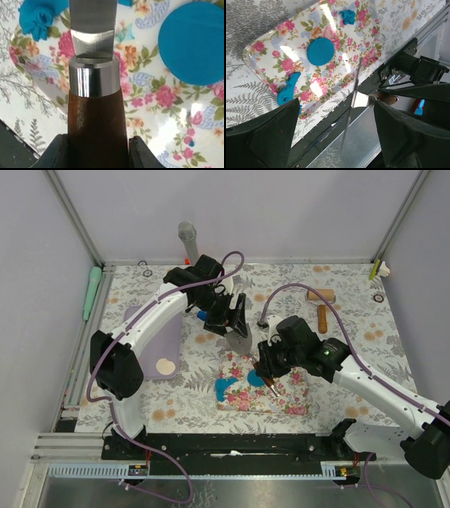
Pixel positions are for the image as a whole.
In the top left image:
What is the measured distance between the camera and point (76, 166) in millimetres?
130

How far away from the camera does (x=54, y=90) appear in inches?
12.40

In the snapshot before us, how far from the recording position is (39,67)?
0.32 meters

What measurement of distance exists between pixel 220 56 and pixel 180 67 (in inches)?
1.24

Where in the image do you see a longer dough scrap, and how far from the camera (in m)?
[42, 2], 0.292 m

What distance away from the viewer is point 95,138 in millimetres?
125

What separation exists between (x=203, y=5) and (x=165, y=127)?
0.10 m

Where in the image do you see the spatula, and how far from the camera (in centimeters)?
(95,88), 12.1 centimeters

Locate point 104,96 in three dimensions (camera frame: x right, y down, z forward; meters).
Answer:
(-0.003, 0.004, 0.122)

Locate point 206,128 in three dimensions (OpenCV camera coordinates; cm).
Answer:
(7.7, 3.7, 28.1)

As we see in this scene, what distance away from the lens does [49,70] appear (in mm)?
319

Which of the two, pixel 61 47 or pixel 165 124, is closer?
pixel 165 124

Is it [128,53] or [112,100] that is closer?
[112,100]

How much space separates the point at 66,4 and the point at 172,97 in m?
0.12

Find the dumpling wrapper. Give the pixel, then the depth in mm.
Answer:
[199, 42], 270 mm

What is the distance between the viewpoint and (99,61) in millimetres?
122

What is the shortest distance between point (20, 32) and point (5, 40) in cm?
3.1

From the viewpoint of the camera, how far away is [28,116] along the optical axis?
1.107 feet

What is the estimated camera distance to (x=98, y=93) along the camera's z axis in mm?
121
